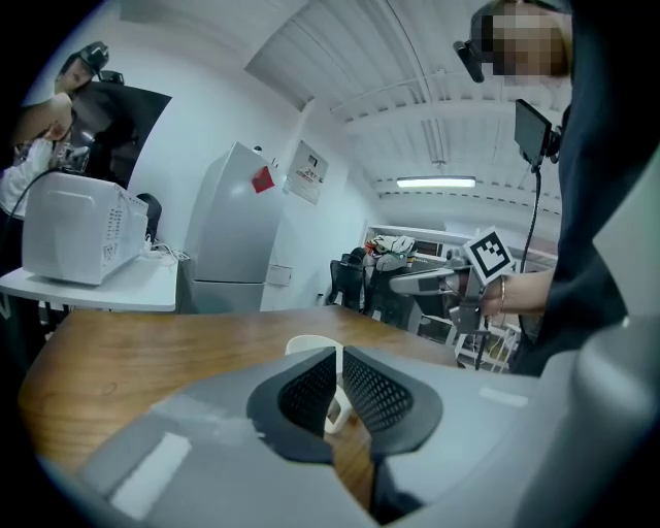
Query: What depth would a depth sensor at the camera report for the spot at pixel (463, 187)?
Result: 234.7 cm or so.
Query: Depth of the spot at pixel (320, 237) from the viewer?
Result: It's roughly 200.1 cm from the lens.
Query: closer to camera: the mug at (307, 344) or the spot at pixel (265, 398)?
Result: Closer: the spot at pixel (265, 398)
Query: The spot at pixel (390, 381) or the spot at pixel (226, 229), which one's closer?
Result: Looks like the spot at pixel (390, 381).
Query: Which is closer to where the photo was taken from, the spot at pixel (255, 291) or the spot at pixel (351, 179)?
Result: I'd say the spot at pixel (255, 291).
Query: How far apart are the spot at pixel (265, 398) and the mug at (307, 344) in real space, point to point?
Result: Somewhere around 19.5 cm.
